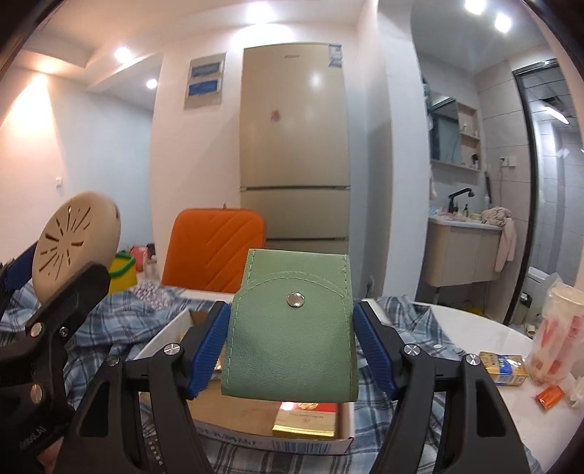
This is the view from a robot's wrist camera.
Query: How far is the point at (214, 418) from the point at (408, 275)?
a. 128.0cm b. 242.8cm c. 460.7cm
Result: a.
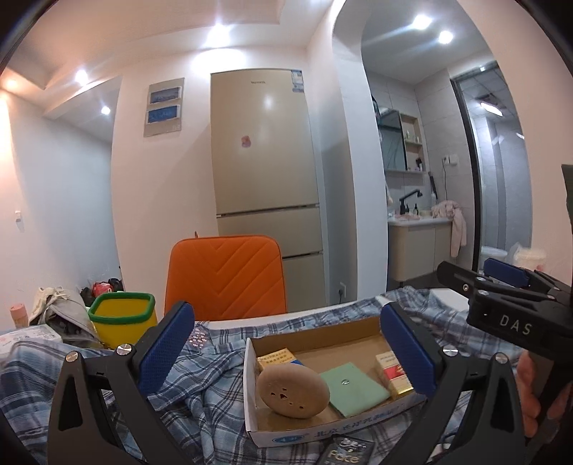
Query: How far is the point at (422, 348) from the point at (297, 277)?
a. 193.6cm b. 62.3cm c. 341.3cm d. 109.8cm
Result: d.
